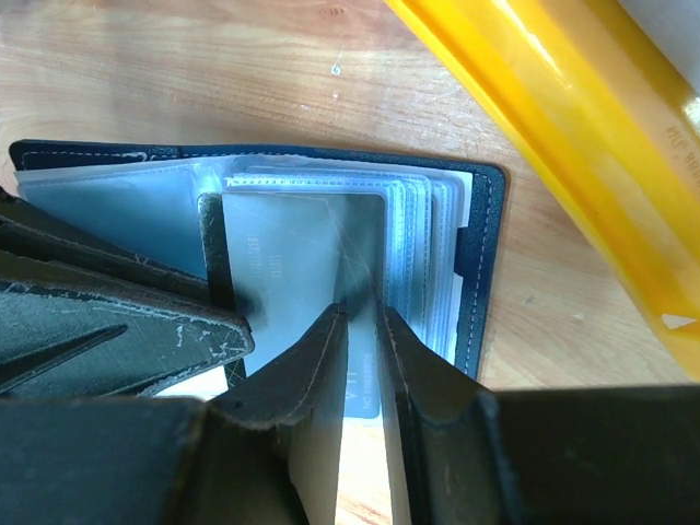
### In this image, which is closer: the grey-blue credit card @ (284, 257) or the spot at pixel (630, 44)?
spot at pixel (630, 44)

### Estimate the distance from the camera to the holder @ (482, 264). Measure in centimetres. Leave out the unit.
13.8

### what is distance of the spot at pixel (66, 382) to the camera
Measure in centimetres. Leave out the unit.
13.6

### How far is it from the grey-blue credit card @ (284, 257) over to the holder @ (482, 264) (centimetres)? Leave out the unit.
5.9

### Ranking the spot at pixel (315, 503) and the spot at pixel (509, 231) by distance from the camera, which comes out farther?
spot at pixel (509, 231)

### The spot at pixel (328, 231) is how far from the camera (centimetres)? Leave out the unit.
13.9

### Depth estimate for the spot at pixel (81, 393), please. Measure in centimetres. Leave out the unit.
13.9

